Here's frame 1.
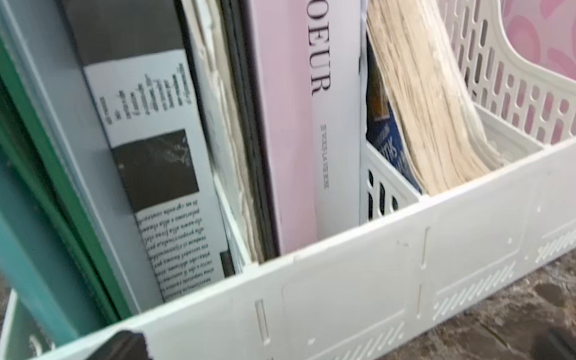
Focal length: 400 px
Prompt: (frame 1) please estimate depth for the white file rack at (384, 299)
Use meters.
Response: 0.199

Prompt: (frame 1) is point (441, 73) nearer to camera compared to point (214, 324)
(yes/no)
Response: No.

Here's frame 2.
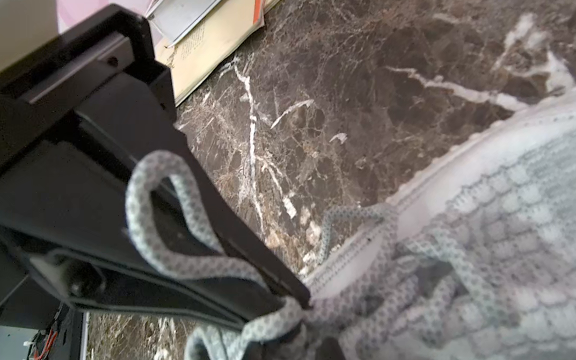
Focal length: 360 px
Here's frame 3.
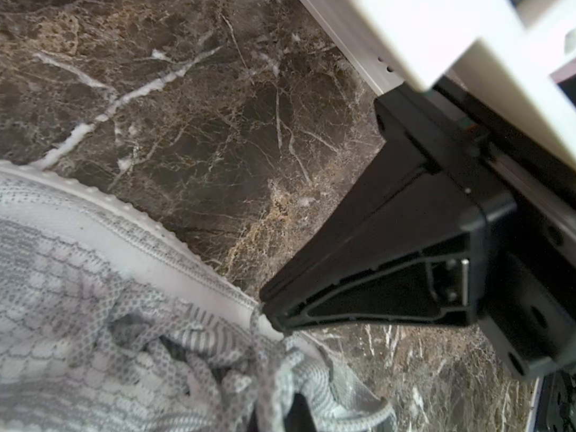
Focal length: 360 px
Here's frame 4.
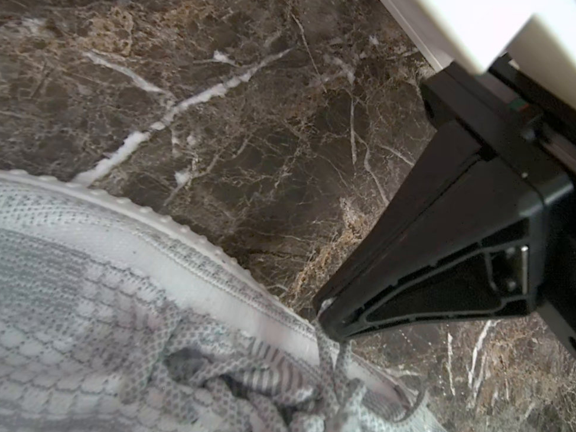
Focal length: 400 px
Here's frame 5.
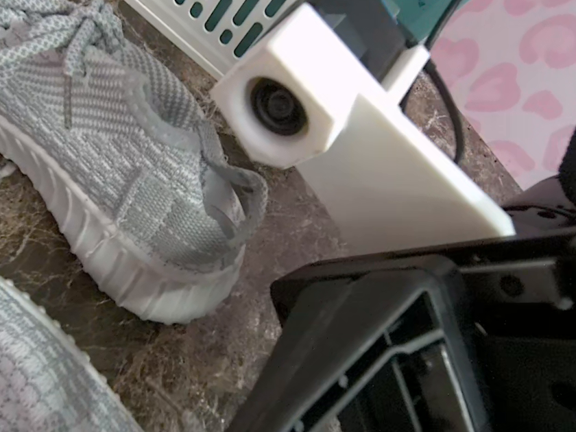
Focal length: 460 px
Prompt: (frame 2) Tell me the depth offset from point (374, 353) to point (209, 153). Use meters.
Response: 0.226

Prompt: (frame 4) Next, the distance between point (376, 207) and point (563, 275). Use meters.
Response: 0.143

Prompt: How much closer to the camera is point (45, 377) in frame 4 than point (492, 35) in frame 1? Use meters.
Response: 0.175

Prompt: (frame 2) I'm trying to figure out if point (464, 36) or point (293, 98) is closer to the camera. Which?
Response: point (464, 36)

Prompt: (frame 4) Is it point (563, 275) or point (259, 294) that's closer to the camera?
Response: point (563, 275)

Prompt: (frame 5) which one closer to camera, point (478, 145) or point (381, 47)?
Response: point (381, 47)

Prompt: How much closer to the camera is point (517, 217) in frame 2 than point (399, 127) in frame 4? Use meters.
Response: 0.174

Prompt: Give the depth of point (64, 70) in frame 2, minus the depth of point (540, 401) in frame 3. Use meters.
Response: -0.283

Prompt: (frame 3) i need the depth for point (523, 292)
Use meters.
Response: 0.111

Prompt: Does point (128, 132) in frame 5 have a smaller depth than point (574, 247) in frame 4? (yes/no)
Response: No.

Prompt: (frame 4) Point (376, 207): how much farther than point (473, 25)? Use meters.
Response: 0.183

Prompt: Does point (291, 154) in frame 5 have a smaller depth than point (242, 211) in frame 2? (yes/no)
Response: Yes.

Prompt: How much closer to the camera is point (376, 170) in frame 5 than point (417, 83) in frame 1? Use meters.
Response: 0.063

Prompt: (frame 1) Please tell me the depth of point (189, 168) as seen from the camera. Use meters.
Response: 0.203

